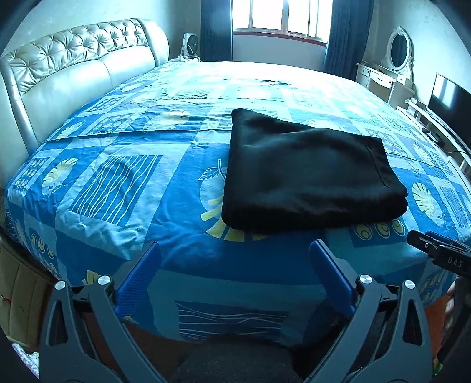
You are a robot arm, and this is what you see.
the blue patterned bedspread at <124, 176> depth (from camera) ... 28 cm
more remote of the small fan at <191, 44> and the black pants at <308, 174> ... the small fan
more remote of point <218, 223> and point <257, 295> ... point <218, 223>
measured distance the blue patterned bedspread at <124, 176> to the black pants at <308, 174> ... 30 cm
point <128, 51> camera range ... 83 cm
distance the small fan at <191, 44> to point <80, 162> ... 265 cm
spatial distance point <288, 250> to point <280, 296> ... 5 cm
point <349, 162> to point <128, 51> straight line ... 146 cm
